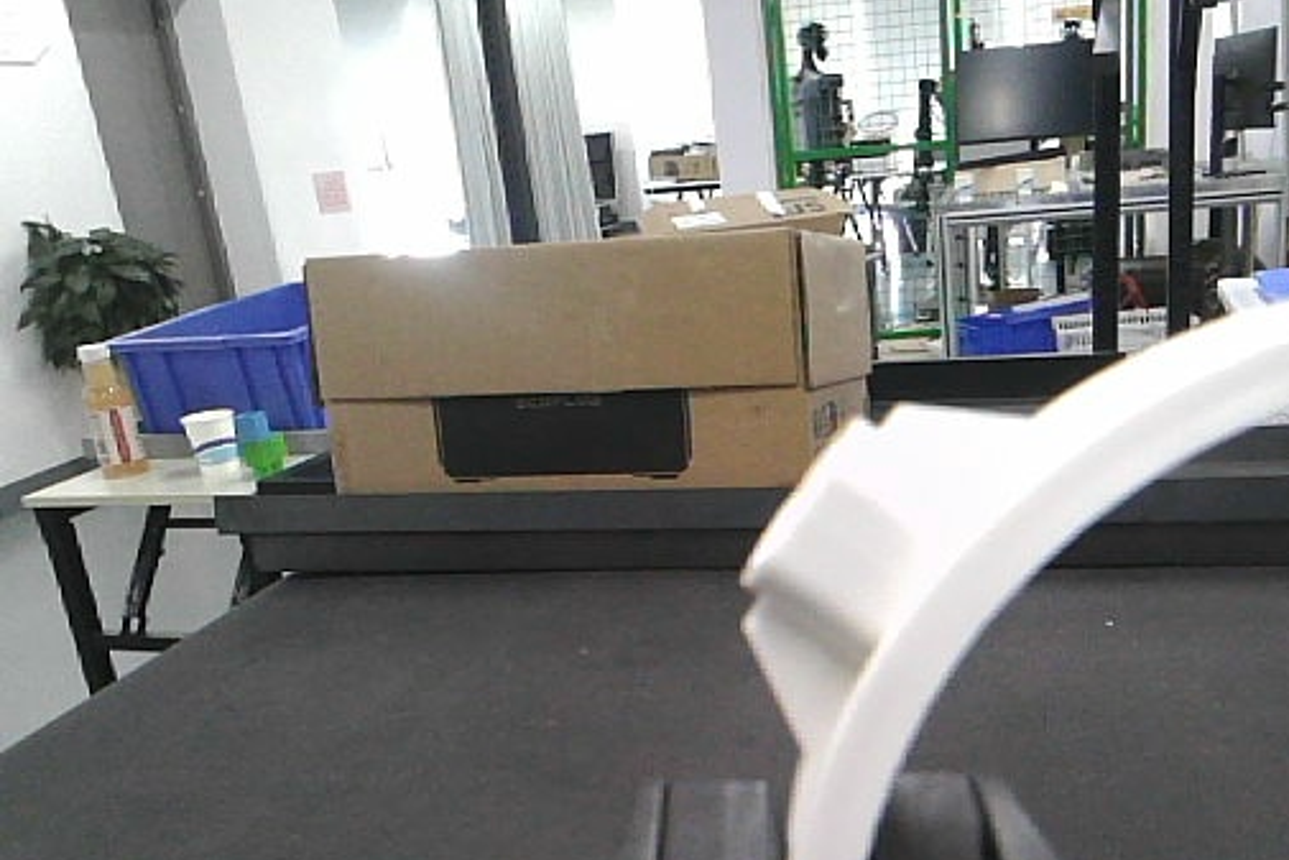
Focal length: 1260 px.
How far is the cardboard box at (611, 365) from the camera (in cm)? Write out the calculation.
True size ~ 50.2 cm
Edges: (321, 377), (872, 355)
Size in the image = sqrt((872 - 321)**2 + (377 - 355)**2) = 551 px
Distance from the camera = focal length * true size / size in the image = 1260 * 50.2 / 551 = 114.8 cm
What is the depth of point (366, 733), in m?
0.870
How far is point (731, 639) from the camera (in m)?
0.953
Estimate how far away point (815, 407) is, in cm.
107.9
